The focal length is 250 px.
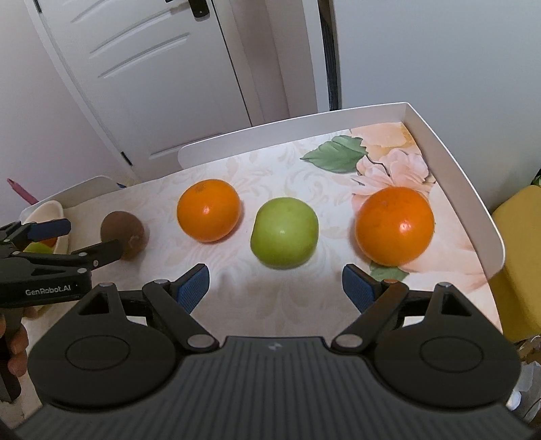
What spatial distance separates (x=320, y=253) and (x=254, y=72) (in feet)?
3.43

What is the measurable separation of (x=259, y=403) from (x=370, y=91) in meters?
0.36

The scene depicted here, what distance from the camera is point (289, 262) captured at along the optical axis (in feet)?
0.59

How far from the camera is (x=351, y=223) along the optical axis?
0.21 m

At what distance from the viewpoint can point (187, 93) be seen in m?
1.05

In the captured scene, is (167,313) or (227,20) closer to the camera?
(167,313)

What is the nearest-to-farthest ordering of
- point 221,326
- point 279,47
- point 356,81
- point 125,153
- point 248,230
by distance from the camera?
point 221,326
point 248,230
point 356,81
point 279,47
point 125,153

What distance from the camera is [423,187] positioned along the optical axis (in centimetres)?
21.6

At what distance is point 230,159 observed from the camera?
28.4cm

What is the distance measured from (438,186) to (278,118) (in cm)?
112.9

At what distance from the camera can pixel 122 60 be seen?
33.35 inches

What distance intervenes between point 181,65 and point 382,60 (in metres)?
0.97

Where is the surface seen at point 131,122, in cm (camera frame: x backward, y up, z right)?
(-111.9, 44.7, -74.3)

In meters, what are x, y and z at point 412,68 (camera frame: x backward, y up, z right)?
(-0.277, 0.197, 0.197)

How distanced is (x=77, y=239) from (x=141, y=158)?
1.21 m

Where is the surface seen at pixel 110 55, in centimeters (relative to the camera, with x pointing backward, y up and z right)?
(-80.8, 69.0, -73.4)

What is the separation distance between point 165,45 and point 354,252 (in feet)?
3.63

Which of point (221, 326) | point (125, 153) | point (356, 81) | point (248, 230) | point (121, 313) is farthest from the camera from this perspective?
point (125, 153)

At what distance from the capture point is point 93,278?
0.753 feet

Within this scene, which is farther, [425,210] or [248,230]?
[248,230]

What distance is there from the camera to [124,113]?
3.487 feet

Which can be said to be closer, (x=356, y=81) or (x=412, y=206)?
(x=412, y=206)

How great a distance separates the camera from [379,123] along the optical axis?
263 millimetres
